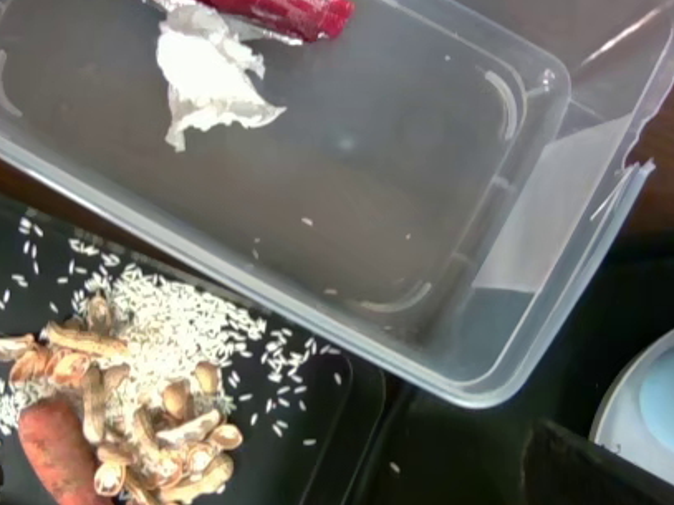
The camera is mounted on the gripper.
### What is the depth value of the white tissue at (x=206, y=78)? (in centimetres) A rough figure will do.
approximately 26 cm

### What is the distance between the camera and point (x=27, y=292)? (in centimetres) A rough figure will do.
approximately 28 cm

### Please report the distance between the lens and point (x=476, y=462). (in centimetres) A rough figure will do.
approximately 30 cm

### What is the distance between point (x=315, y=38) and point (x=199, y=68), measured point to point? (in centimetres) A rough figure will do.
approximately 8 cm

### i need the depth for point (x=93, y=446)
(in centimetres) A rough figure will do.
approximately 26 cm

